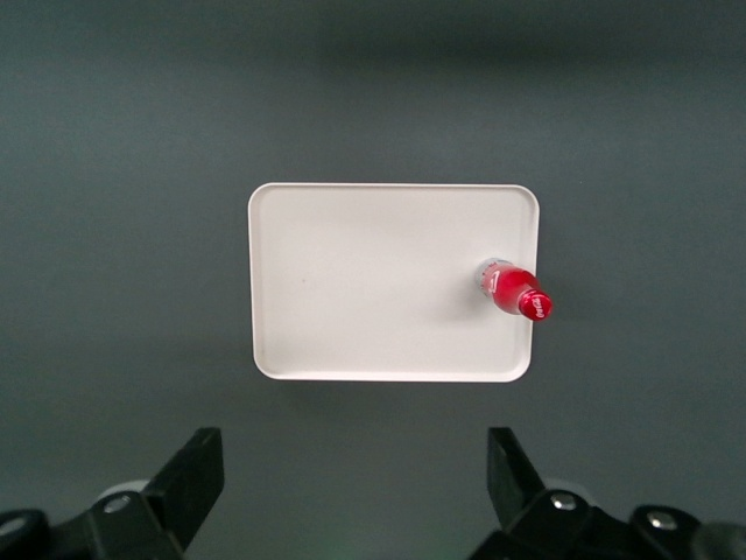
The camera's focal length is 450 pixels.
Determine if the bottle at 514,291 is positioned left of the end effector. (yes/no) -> no
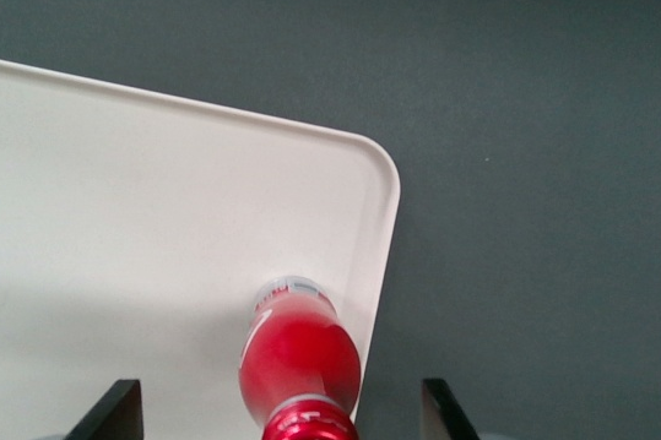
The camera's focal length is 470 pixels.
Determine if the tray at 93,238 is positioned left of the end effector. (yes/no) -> yes
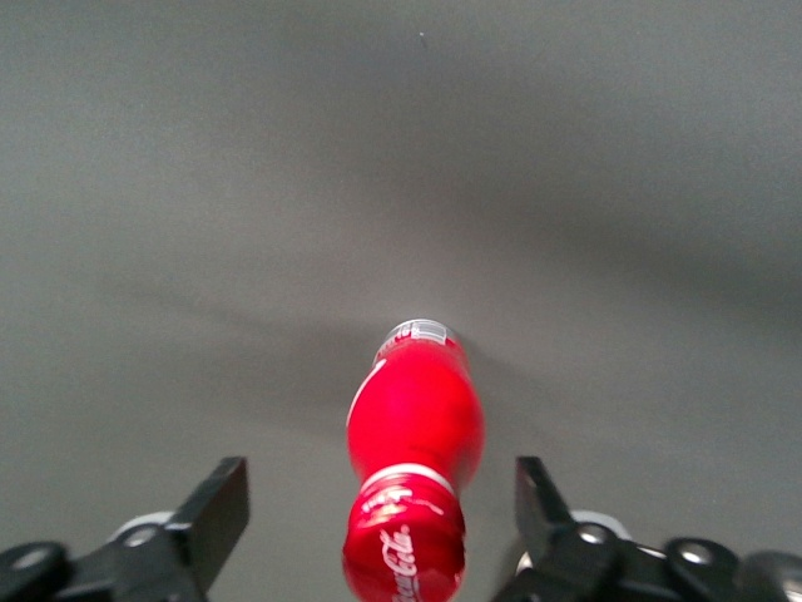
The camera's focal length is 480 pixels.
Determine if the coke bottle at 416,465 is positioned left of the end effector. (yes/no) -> no
